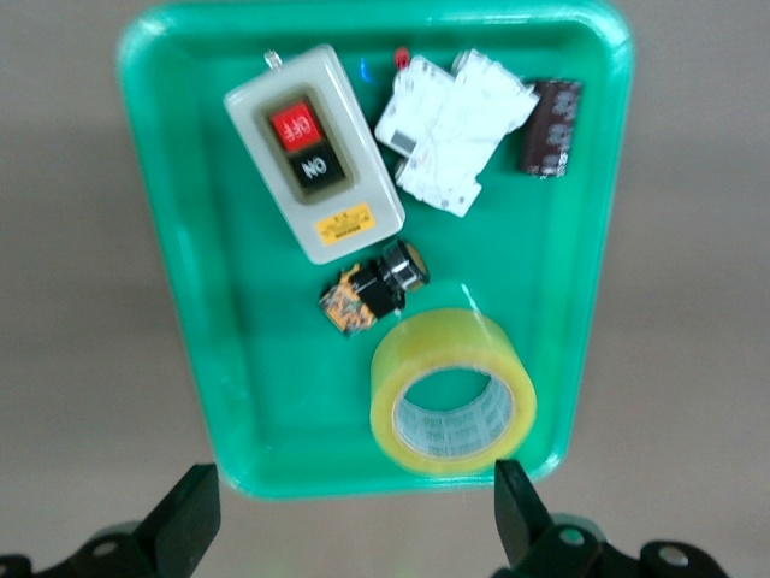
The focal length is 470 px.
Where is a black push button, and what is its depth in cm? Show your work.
Position in the image: (317, 167)
Edges: (297, 176), (336, 158)
Size in pixels = √((336 − 297)² + (176 − 158)²) = 43 px
Physical size ≈ 2.2 cm
Depth = focal length × physical size ÷ size in pixels = 470 × 2.2 ÷ 43 = 24.0 cm
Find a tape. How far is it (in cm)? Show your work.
Position in the image: (461, 440)
Edges: (453, 310), (453, 473)
Size in pixels = 473 − 310 = 163 px
Physical size ≈ 11.7 cm
Depth = focal length × physical size ÷ size in pixels = 470 × 11.7 ÷ 163 = 33.7 cm
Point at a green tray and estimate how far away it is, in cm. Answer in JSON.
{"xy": [282, 379], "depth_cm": 34.8}
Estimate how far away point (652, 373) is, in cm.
36.5
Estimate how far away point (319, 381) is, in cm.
35.1
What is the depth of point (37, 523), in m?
0.40
